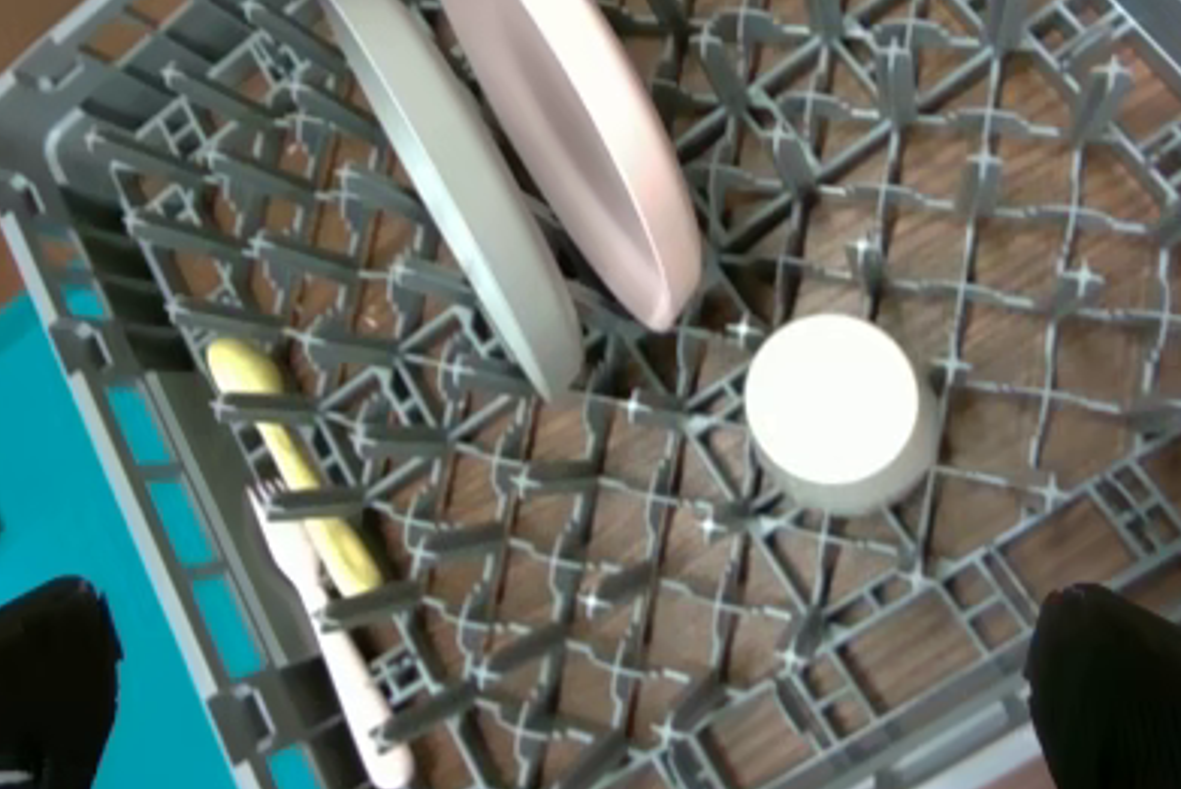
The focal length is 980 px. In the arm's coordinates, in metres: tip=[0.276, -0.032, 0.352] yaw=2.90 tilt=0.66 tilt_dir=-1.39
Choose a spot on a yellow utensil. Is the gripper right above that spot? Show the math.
Yellow utensil: at (354, 575)
Where the gripper would land: (800, 495)
Offset right in the image ≈ -0.208 m
Offset up in the image ≈ -0.045 m
Image right, in the arm's axes = (cos(yaw), sin(yaw)) = (cos(2.90), sin(2.90)) = (-0.971, 0.239)
Image up, in the arm's axes = (-sin(yaw), cos(yaw)) = (-0.239, -0.971)
Move = offset right · image right + offset up · image up = -0.208 · (-0.971, 0.239) + (-0.045) · (-0.239, -0.971) = (0.213, -0.006) m
New position = tip + move = (0.276, -0.032) + (0.213, -0.006) = (0.489, -0.038) m
Distance to move = √(0.213² + (-0.006)²) = 0.213 m
Lined up (within 0.02 m)? 0.213 ≥ 0.02, so no
